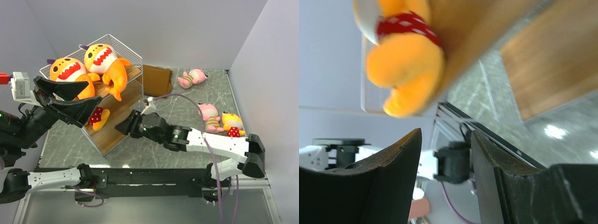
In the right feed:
How far in front of the tool tip does the dotted toy at (404, 61) sit along the gripper's axis, ignoring sideways offset? -> 44 mm
The dotted toy at (404, 61) left of the gripper? Reply YES or NO. -> YES
